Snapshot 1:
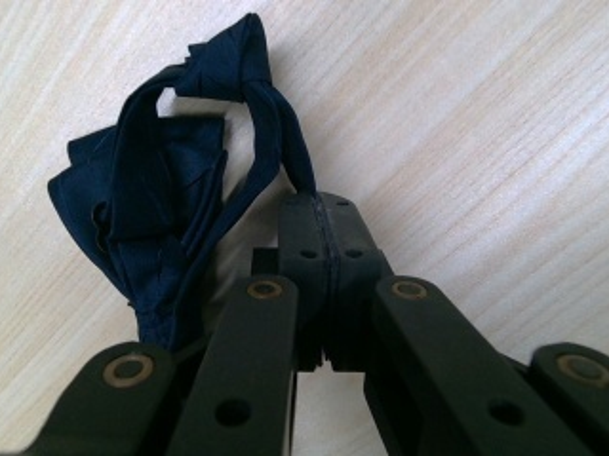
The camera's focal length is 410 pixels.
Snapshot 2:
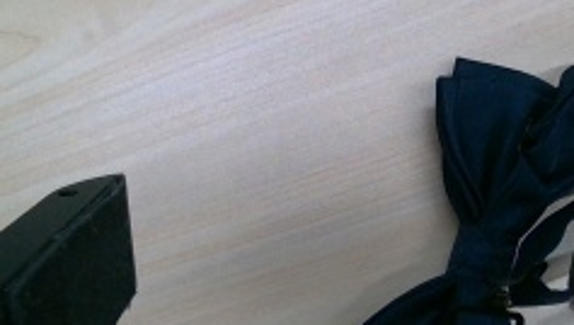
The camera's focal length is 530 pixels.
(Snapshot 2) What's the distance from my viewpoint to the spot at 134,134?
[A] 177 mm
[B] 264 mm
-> A
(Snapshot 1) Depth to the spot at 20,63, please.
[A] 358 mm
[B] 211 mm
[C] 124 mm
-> C
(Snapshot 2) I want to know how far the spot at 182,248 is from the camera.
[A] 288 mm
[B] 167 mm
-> B
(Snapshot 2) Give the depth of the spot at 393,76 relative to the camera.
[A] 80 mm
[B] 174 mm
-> B
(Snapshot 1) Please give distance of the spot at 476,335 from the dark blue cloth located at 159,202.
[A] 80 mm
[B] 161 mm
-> A
